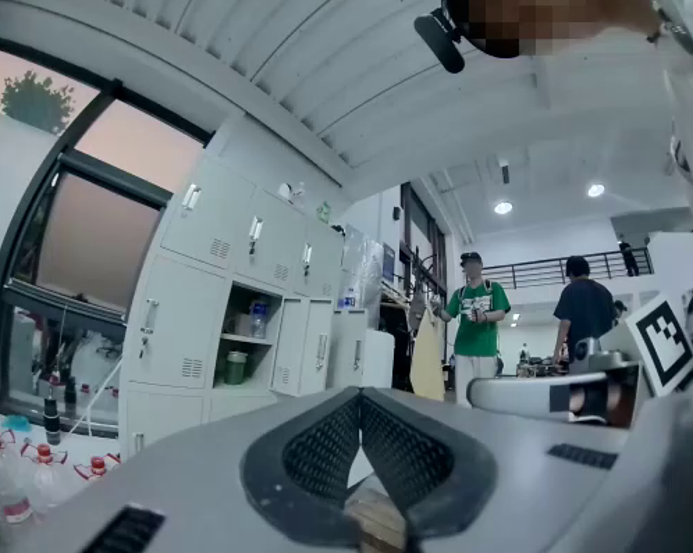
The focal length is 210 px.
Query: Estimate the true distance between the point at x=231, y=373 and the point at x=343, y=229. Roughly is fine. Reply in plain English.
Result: That's roughly 1.0 metres.
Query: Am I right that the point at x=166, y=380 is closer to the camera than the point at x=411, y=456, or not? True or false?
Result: False
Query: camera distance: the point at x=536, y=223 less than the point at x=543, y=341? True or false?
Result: False
